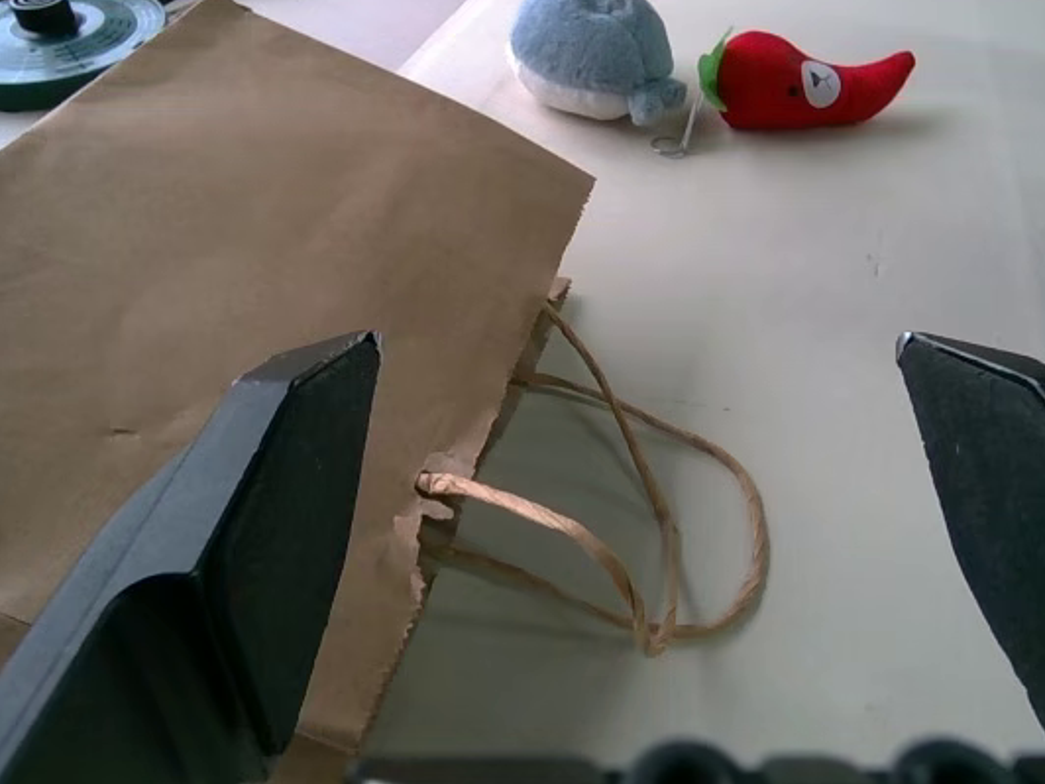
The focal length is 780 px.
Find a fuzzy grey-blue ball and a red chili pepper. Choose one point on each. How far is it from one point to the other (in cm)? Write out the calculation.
Fuzzy grey-blue ball: pixel (586, 42), depth ≈ 36.3 cm
Red chili pepper: pixel (808, 81), depth ≈ 37.8 cm
Difference across the image ≈ 10.9 cm
Depth difference = 37.8 - 36.3 = 1.5 cm
Total distance = √(difference across the image² + depth difference²) = √(10.9² + 1.5²) = 11.0 cm
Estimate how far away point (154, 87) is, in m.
0.238
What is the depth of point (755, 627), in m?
0.223
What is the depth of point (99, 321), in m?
0.190
